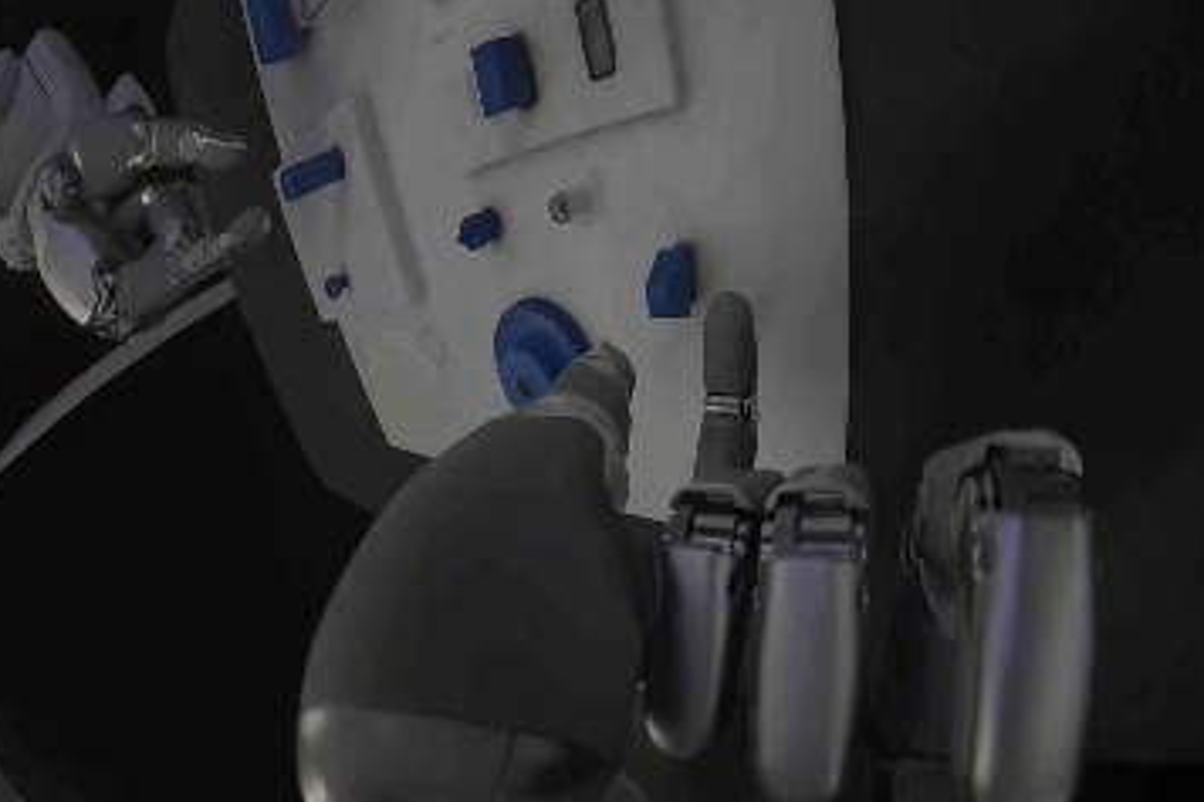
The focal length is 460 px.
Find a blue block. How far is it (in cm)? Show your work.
Location: (505, 69)
Endpoints: (497, 39), (511, 108)
Span in pixels = √((511 - 497)² + (108 - 39)²) = 70 px
True span ≈ 2.2 cm
Distance from the camera = focal length · true span / span in pixels = 460 · 2.2 / 70 = 14.5 cm
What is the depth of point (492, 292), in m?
0.23
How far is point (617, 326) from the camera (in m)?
0.20
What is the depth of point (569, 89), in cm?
15.0
